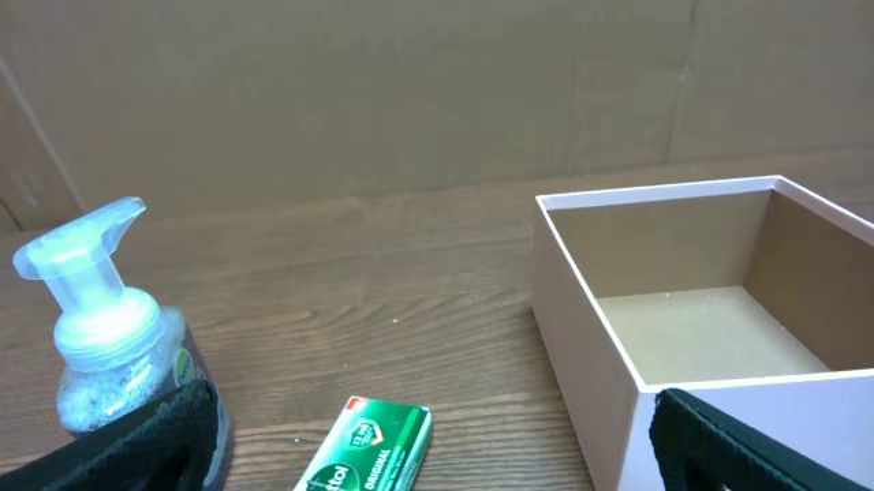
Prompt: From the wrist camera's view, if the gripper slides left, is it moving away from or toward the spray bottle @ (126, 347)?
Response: Toward.

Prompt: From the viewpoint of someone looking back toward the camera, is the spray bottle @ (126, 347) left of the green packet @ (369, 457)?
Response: No.

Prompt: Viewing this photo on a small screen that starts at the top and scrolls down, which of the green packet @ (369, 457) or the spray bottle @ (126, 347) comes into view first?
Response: The spray bottle.

